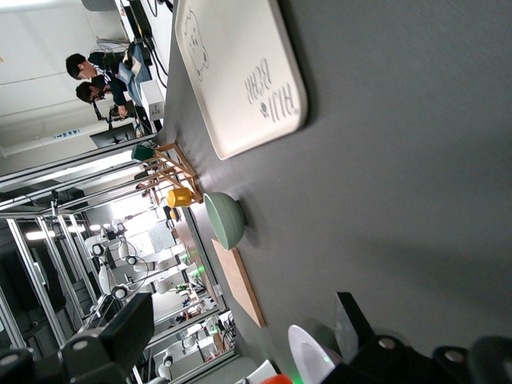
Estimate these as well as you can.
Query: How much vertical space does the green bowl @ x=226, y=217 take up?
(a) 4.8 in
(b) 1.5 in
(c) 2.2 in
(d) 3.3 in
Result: (c) 2.2 in
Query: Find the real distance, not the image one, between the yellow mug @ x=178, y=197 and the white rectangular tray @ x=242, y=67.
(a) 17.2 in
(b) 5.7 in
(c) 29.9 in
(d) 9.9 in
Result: (c) 29.9 in
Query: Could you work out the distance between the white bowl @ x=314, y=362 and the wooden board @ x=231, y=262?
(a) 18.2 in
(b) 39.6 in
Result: (a) 18.2 in
